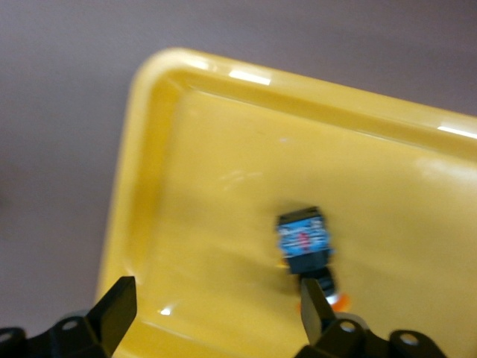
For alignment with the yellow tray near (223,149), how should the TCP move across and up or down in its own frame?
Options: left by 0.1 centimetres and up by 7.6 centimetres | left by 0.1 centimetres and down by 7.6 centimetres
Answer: left by 0.1 centimetres and up by 7.6 centimetres
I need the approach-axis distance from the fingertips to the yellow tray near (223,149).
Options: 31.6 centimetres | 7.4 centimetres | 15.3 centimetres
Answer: 7.4 centimetres
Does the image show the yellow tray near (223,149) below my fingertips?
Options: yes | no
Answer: no
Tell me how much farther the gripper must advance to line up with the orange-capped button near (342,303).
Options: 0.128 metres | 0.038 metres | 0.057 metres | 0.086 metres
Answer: 0.038 metres
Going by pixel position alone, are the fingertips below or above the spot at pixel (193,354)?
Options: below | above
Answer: above
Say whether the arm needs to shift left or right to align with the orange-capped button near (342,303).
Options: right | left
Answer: right
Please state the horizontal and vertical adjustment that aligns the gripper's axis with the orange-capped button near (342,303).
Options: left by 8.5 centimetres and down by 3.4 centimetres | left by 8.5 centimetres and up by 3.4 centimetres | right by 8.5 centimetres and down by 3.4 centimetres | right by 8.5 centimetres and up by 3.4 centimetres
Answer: right by 8.5 centimetres and down by 3.4 centimetres
